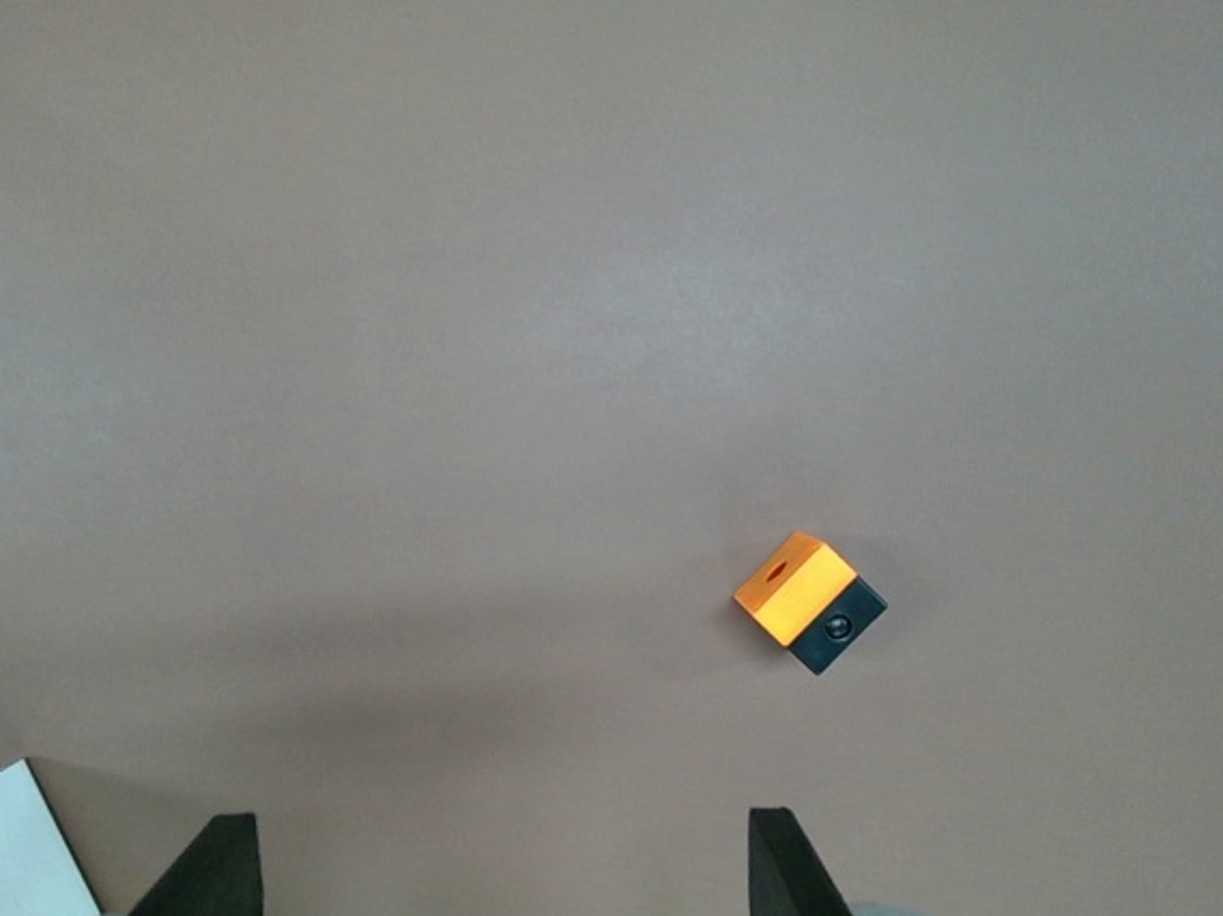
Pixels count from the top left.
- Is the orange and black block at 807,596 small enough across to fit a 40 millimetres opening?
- No
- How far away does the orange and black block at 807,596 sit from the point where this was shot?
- About 570 millimetres
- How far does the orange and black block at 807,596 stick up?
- About 74 millimetres
